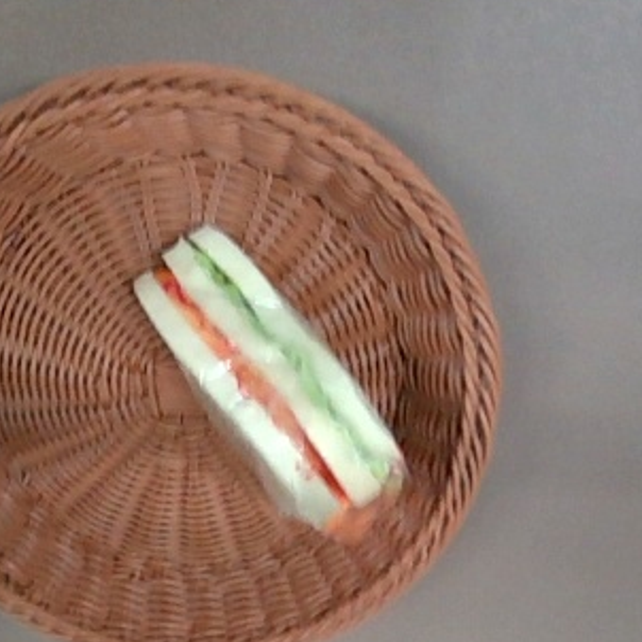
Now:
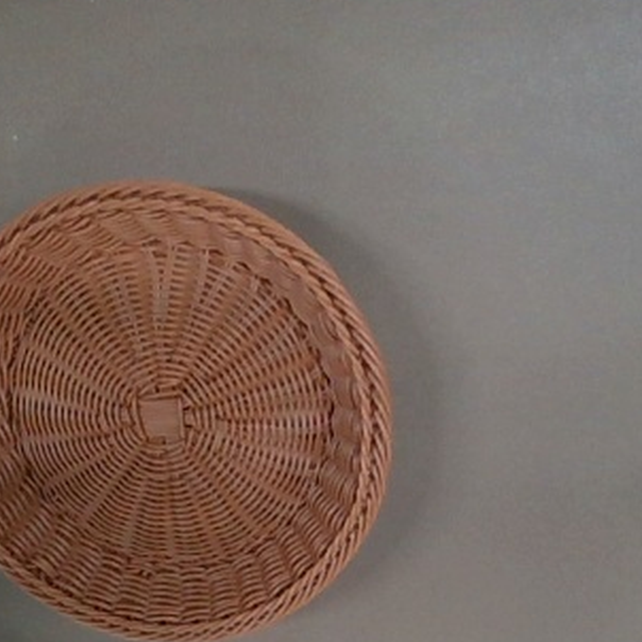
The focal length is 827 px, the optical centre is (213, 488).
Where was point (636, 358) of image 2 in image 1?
out of view
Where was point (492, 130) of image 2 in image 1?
out of view
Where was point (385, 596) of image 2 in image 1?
[420, 607]
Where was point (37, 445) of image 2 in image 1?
[6, 411]
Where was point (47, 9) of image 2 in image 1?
out of view
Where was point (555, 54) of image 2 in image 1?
out of view
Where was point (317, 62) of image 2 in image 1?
out of view
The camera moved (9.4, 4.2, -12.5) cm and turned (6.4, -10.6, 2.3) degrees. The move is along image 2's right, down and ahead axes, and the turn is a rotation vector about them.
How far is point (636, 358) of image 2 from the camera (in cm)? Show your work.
Match in image 1: out of view, so can't triangulate
Depth by eye: about 48.7 cm
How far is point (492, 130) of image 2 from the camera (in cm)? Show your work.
Match in image 1: out of view, so can't triangulate
Depth by eye: about 45.9 cm
